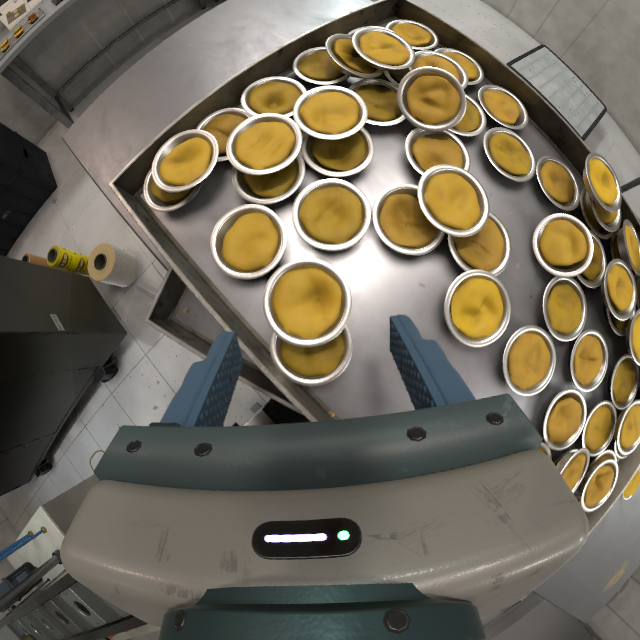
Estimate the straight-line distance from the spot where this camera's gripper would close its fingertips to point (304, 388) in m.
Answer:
0.104

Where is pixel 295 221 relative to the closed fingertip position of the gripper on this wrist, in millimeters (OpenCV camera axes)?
(-17, -90, 83)

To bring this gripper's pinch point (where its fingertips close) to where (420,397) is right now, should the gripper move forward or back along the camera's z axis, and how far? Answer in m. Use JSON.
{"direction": "back", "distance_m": 0.053}

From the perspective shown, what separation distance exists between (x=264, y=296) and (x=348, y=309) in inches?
2.40

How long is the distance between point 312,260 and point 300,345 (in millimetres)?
62

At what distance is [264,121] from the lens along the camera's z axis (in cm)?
23.5

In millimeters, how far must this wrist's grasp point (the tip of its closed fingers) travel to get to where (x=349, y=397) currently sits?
110

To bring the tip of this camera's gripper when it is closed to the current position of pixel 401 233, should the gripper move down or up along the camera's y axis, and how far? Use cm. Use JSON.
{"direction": "up", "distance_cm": 8.2}

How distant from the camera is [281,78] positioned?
0.252m

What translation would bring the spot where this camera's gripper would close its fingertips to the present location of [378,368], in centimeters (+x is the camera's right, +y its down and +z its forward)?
(5.1, 2.9, 9.2)

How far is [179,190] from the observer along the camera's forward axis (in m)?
0.230

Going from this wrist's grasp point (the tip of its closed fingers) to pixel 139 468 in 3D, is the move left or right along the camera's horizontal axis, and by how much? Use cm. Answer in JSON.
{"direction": "left", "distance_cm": 4.0}

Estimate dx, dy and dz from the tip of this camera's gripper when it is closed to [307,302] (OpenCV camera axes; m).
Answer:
(-0.006, -0.023, 0.067)

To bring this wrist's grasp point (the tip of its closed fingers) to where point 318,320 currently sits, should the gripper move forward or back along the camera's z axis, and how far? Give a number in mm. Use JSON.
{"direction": "forward", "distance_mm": 63}

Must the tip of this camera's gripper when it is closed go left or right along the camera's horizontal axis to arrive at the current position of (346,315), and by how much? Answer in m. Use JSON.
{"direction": "right", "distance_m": 0.022}

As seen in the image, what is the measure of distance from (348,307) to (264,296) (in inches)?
2.39

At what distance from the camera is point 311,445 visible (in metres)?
0.068

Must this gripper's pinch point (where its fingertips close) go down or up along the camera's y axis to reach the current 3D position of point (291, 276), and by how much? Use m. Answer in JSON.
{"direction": "up", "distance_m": 0.042}

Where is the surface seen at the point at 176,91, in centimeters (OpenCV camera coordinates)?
(-23.9, -38.0, 39.5)

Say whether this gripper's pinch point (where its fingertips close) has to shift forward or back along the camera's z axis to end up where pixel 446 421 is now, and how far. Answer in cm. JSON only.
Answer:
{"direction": "back", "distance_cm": 9.4}
